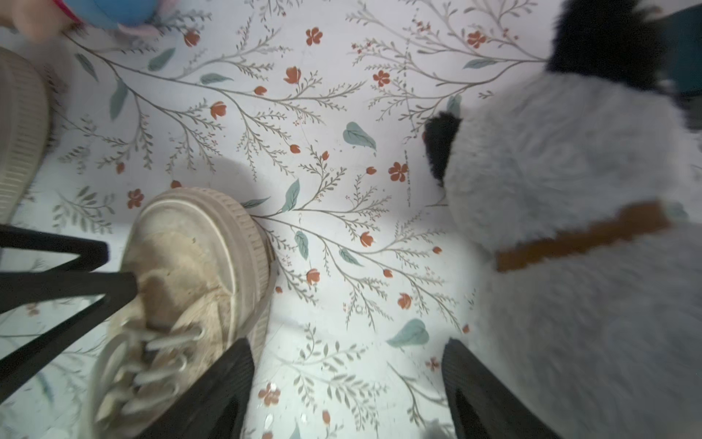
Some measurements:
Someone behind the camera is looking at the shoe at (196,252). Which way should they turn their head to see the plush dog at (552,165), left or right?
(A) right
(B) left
(A) right
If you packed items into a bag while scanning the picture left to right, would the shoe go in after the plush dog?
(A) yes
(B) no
(B) no
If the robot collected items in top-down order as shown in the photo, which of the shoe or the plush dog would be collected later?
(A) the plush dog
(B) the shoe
(B) the shoe
